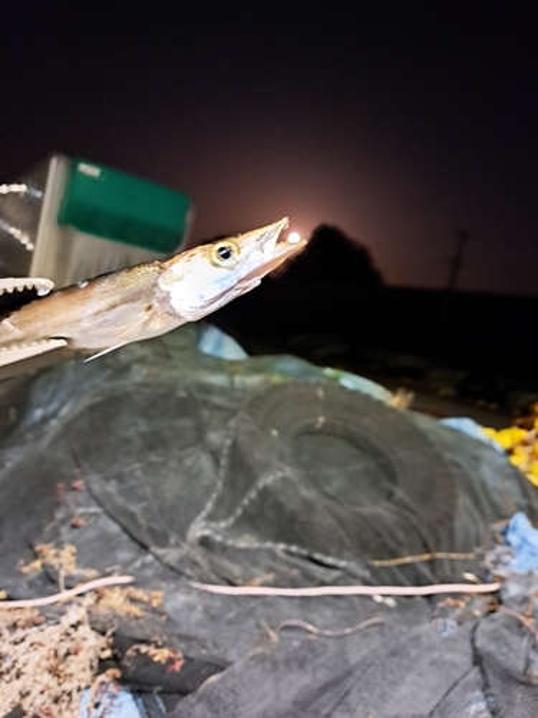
1. Taking 12 ft as the threshold, is the thin cord located at (347, 590) beyond it from the camera? Return JSON.
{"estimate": false}
2. Between the fish head located at (224, 269) and the thin cord located at (347, 590), what's the distance? (Unit: feet) Return JSON.
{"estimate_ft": 3.5}
3. I'm trying to tell which is farther from the camera, pixel (181, 422) or the fish mouth. Return JSON.
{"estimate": "pixel (181, 422)"}
4. how about the fish head, is it farther than 1 ft from the camera
Return JSON.
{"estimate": true}
5. What distance is pixel (306, 401) from the camera at? (Unit: feet) Return JSON.
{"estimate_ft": 6.0}
